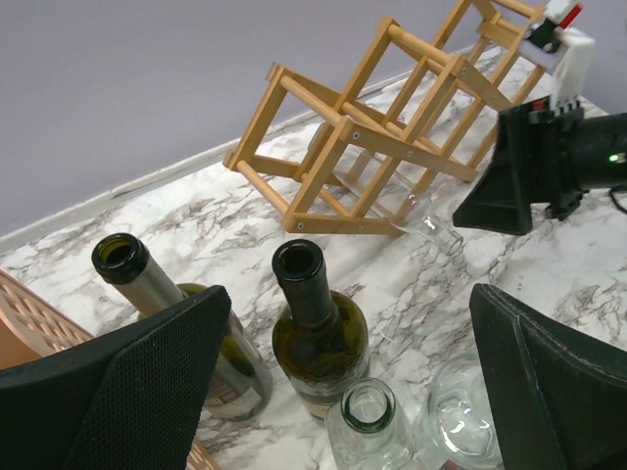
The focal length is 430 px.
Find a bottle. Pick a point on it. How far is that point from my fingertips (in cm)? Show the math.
Where the fingertips would meet: pixel (348, 293), depth ≈ 14.9 cm
Bottle: pixel (320, 330), depth ≈ 28.9 cm
Forward = object depth - fingertip depth = 28.9 - 14.9 = 14.0 cm
Right of the fingertips ≈ -2.6 cm
Down from the fingertips ≈ 4.3 cm
Straight-line distance = sqrt(forward^2 + right^2 + down^2) = sqrt(14.0^2 + (-2.6)^2 + 4.3^2) = 14.9 cm
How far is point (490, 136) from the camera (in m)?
0.634
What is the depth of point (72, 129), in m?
0.573
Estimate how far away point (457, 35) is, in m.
0.852
